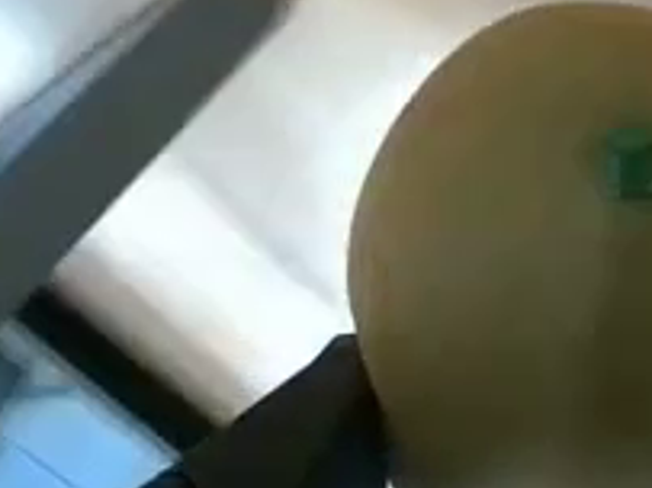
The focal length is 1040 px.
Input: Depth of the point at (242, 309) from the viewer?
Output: I'd say 30.4 cm.
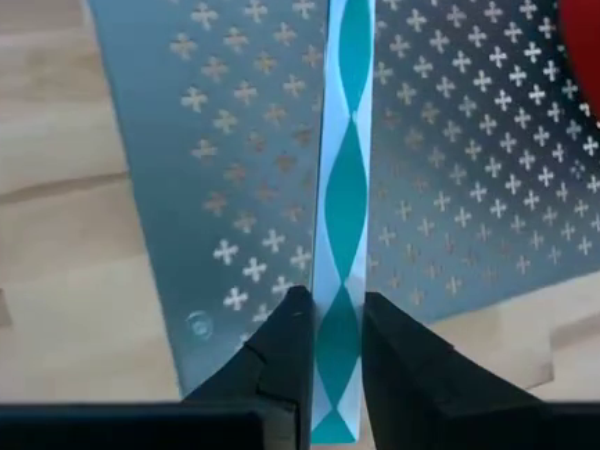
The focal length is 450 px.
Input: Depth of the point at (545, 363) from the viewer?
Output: I'd say 35.7 cm.
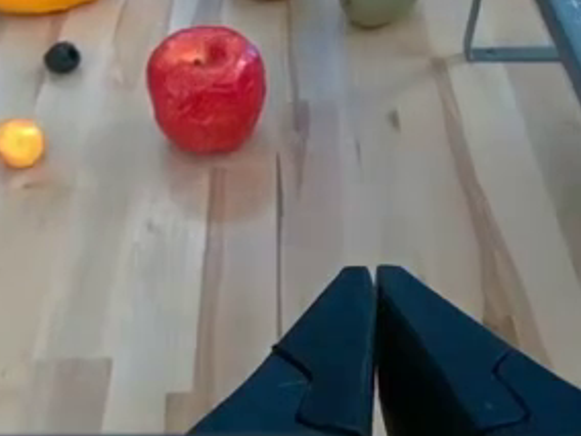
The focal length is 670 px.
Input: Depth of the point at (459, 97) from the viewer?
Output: I'd say 48.0 cm.
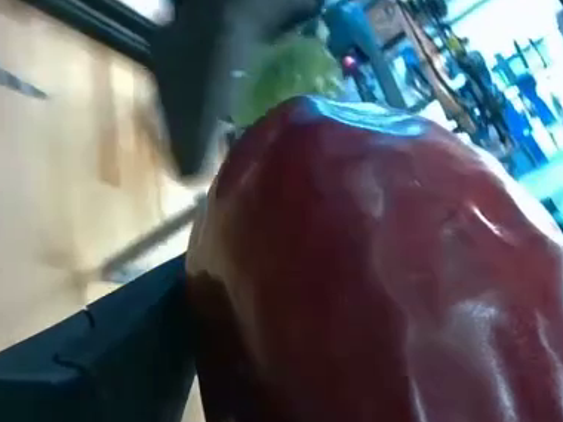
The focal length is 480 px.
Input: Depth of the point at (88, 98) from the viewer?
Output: I'd say 52.3 cm.
